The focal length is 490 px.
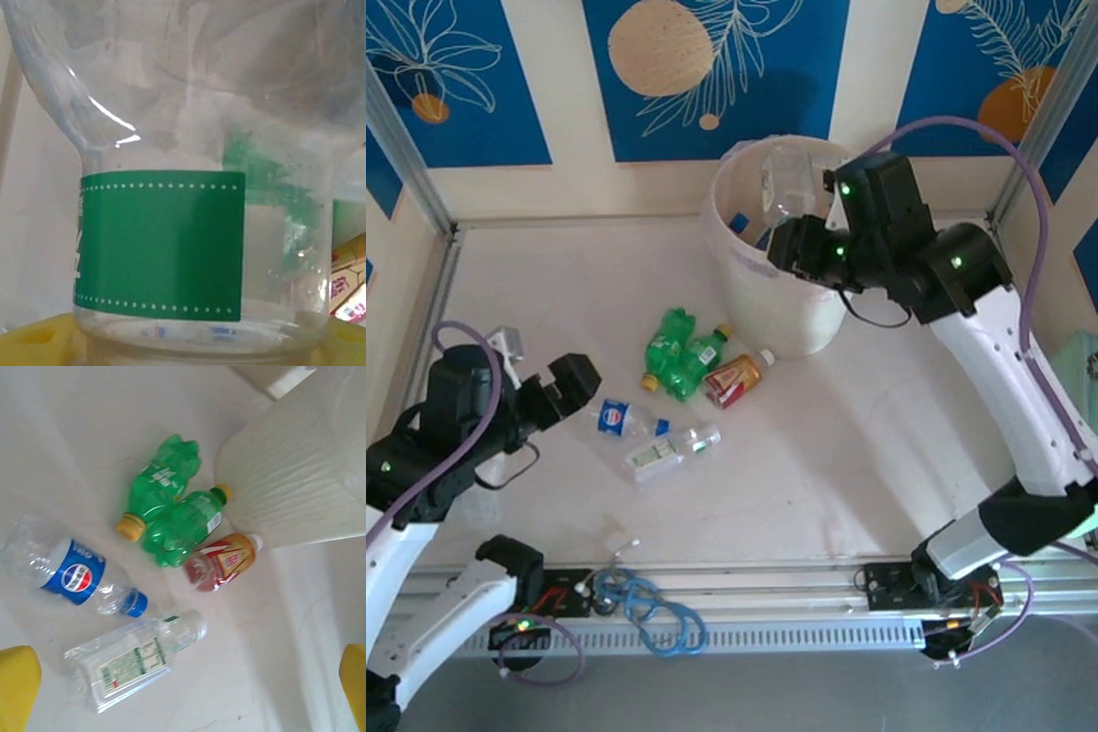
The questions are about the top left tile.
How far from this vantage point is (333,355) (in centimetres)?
7.5

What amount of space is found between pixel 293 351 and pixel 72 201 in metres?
0.622

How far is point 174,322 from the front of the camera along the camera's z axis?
0.222 feet

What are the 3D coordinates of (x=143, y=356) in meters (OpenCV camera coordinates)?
(-0.005, 0.024, 0.068)

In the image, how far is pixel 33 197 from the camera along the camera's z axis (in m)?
0.719

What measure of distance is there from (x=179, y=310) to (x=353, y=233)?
0.404 metres

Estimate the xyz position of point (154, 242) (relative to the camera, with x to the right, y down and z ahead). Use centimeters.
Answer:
(-0.4, 0.8, 7.0)

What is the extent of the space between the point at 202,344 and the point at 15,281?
691 mm

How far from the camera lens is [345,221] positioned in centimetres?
44.7

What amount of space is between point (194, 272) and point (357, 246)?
35.7 centimetres

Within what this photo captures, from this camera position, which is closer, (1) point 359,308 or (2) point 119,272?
(2) point 119,272

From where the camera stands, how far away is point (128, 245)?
2.81 inches

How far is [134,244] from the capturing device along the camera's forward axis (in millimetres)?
71

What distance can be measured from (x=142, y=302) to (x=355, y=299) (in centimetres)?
35.5

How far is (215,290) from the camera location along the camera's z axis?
0.224 feet

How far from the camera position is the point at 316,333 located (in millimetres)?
80

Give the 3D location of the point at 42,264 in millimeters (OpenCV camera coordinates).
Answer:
(-195, 113, 678)

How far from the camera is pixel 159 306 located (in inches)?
2.69
